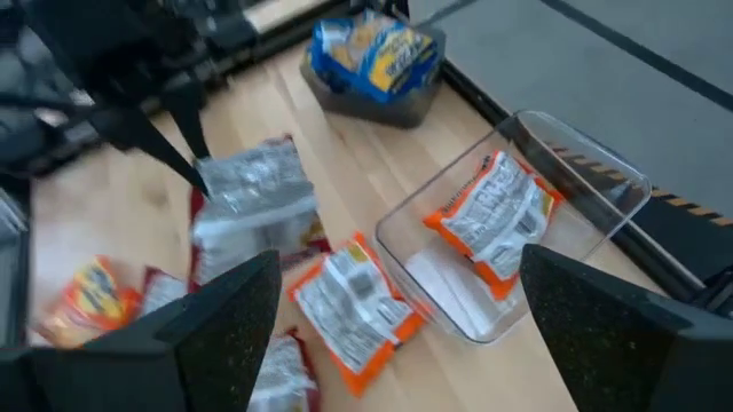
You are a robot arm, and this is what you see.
- For pixel x=285, y=47 and pixel x=323, y=32, whose distance to the camera is larger?
a. pixel x=323, y=32
b. pixel x=285, y=47
- b. pixel x=285, y=47
- From this vantage point, how far off is pixel x=318, y=261?
a. 8.6 centimeters
b. 15.1 centimeters
c. 26.5 centimeters
d. 46.5 centimeters
- d. 46.5 centimeters
- Please compare pixel x=520, y=74 and pixel x=459, y=200 and say which is nearer to the camera.
a. pixel x=520, y=74
b. pixel x=459, y=200
- b. pixel x=459, y=200
- From this vantage point, how far off is pixel x=463, y=40?
a. 363.0 centimeters
b. 192.6 centimeters
- b. 192.6 centimeters
- i need the depth for pixel x=197, y=337
a. 11.1 centimeters
b. 6.5 centimeters
- b. 6.5 centimeters
